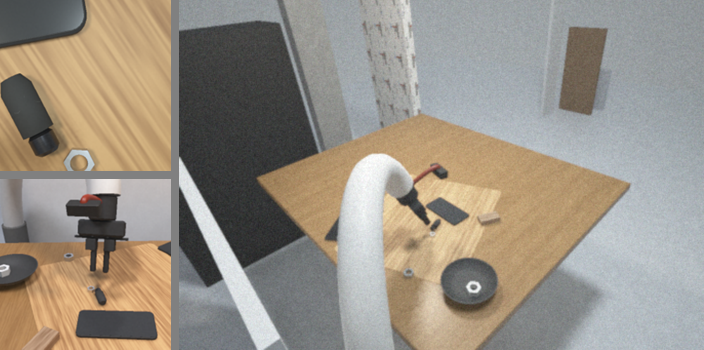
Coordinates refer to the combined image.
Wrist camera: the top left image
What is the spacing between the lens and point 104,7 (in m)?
0.21

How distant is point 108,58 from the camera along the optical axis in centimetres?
20.6

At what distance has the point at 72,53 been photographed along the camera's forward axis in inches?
8.06

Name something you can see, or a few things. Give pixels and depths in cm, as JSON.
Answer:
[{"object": "plug", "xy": [29, 114], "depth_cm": 18.3}, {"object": "nut", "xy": [83, 170], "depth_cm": 19.7}]

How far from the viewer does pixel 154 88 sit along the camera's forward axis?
0.679 ft

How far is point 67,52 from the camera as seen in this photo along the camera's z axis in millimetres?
205

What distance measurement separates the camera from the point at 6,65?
203 mm

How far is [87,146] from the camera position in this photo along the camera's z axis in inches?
8.04
